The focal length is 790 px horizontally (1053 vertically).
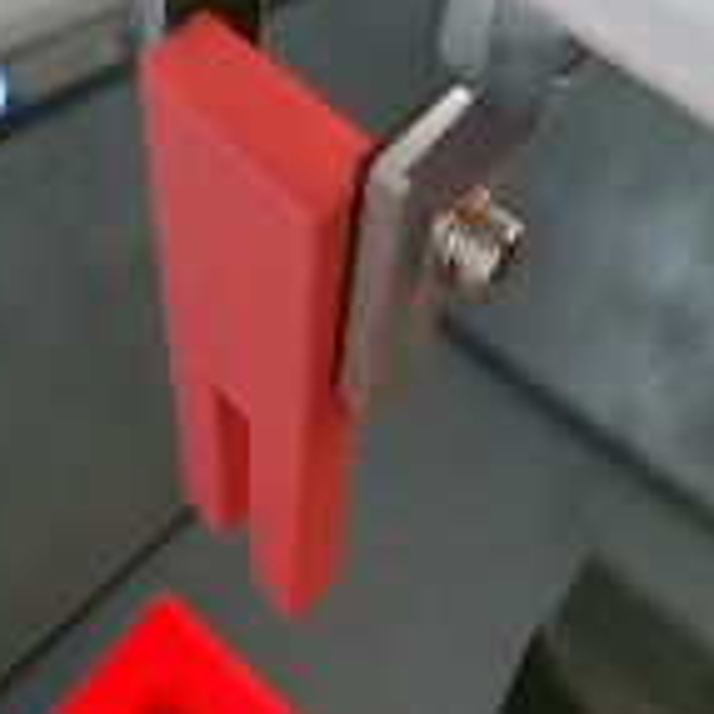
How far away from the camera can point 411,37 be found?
0.71 m

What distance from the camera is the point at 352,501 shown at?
54.7 cm

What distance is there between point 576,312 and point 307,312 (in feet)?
1.82

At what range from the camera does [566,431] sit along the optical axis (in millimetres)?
632

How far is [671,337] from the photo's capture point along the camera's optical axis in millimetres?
622

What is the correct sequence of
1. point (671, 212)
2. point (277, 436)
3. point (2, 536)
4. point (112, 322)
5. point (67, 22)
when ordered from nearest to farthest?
point (277, 436) → point (2, 536) → point (112, 322) → point (671, 212) → point (67, 22)

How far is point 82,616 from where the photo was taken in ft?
1.47

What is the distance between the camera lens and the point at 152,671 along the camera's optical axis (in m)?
0.38

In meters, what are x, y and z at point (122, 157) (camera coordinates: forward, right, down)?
(0.497, -0.152, -0.097)

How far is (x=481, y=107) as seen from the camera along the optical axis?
0.367 ft

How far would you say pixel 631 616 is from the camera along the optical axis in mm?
495

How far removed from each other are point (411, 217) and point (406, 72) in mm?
619

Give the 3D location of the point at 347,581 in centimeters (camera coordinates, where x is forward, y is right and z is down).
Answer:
(50.4, -0.7, 10.9)

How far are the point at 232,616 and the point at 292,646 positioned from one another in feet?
0.13

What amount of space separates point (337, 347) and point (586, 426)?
536mm

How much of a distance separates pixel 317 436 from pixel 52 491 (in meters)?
0.35

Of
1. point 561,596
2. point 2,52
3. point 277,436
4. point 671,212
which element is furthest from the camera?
point 2,52

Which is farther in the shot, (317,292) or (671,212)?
(671,212)

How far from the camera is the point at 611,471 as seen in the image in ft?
2.01

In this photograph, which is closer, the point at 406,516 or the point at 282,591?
the point at 282,591

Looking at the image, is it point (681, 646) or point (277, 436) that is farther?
point (681, 646)

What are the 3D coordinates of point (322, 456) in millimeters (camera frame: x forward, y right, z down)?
(146, -7, 14)

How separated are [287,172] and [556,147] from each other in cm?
59.5
